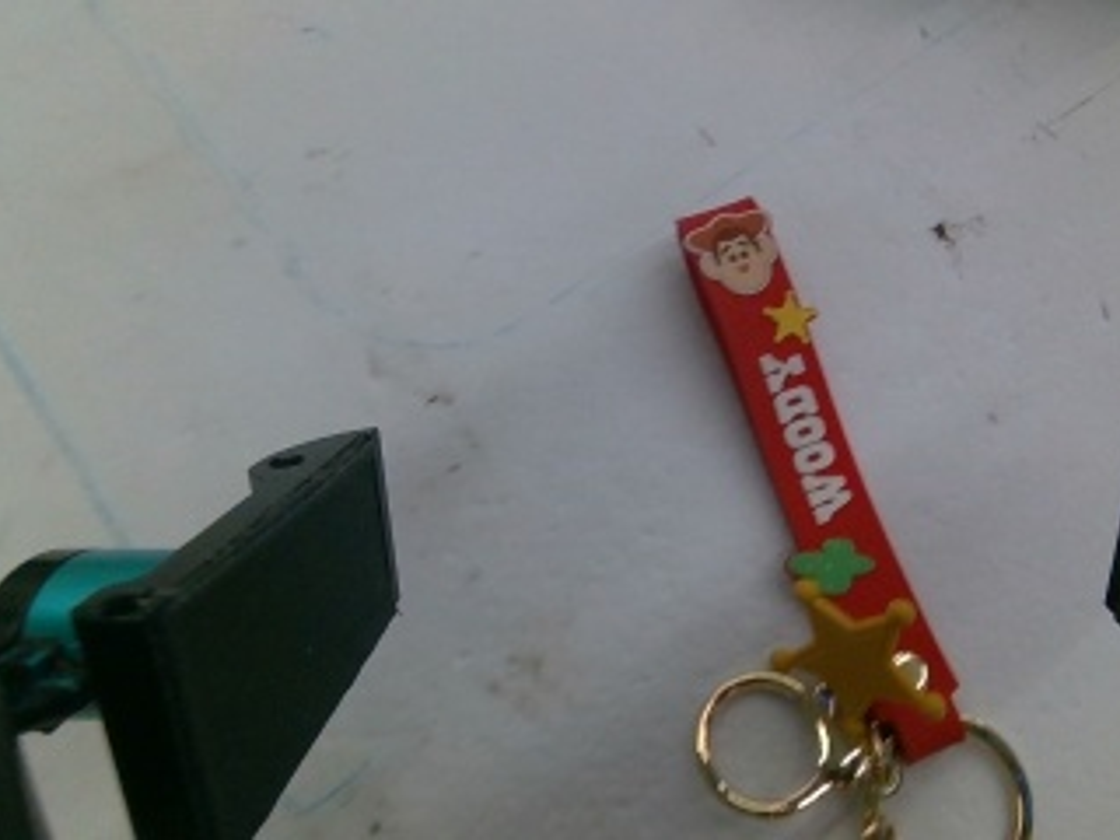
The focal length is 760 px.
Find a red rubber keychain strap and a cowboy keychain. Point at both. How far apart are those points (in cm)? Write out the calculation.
Red rubber keychain strap: at (761, 316), depth: about 14.6 cm
Cowboy keychain: at (880, 691), depth: about 12.9 cm
Offset in the image plane: about 6.8 cm
Depth offset = 14.6 - 12.9 = 1.7 cm
Straight-line distance = sqrt(offset in the image plane^2 + depth offset^2) = sqrt(6.8^2 + 1.7^2) = 7.0 cm
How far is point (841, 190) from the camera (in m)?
0.172
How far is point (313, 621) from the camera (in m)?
0.074
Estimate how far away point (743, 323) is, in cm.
14.5
